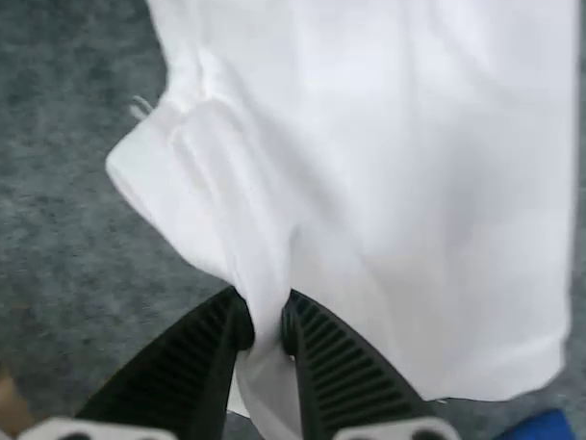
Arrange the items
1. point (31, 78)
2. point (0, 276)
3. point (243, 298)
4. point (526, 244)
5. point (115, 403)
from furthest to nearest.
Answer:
point (526, 244) > point (0, 276) > point (31, 78) > point (243, 298) > point (115, 403)

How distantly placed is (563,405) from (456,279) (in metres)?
0.119

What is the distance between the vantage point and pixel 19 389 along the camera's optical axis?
17.9 cm

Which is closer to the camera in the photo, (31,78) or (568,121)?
(31,78)

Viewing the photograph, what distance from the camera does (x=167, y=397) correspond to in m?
0.084

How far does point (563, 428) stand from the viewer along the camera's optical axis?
0.227 m

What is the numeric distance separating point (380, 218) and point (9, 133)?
0.441 feet

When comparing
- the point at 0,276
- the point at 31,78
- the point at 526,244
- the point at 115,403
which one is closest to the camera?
the point at 115,403

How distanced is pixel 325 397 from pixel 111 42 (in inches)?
4.99

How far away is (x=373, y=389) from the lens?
0.291 ft

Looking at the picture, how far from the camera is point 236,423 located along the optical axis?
20.3 centimetres

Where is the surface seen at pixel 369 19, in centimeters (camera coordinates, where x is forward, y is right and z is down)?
(15.2, 2.7, -7.0)

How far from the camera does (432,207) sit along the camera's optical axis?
0.563ft

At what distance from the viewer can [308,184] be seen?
6.30 inches

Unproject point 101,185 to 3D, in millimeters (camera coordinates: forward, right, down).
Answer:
(158, -69, -12)

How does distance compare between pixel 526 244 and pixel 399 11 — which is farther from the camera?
pixel 526 244

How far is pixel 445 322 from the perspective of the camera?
0.189 metres

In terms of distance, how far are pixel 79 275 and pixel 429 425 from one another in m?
0.141

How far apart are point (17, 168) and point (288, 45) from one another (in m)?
0.102

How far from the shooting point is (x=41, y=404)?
0.600ft

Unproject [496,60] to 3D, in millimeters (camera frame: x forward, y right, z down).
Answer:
(163, 76, -60)

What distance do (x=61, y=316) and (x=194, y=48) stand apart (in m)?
0.114

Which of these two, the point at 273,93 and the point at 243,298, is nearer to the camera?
the point at 243,298
